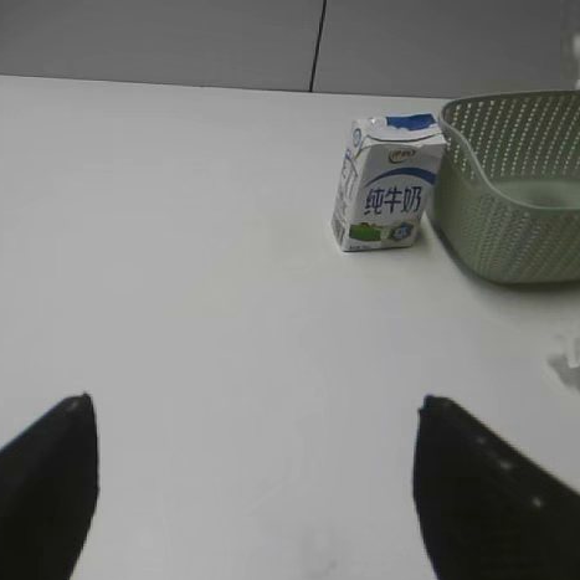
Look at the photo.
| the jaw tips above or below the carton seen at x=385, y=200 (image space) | below |
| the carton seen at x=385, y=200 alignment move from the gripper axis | right by 10.3 cm; down by 3.8 cm |
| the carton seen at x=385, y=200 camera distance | 46.1 cm |
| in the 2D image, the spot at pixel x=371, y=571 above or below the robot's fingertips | below |
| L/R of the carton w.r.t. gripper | right |
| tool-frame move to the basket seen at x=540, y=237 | right by 19.8 cm; down by 5.1 cm; forward by 29.8 cm |
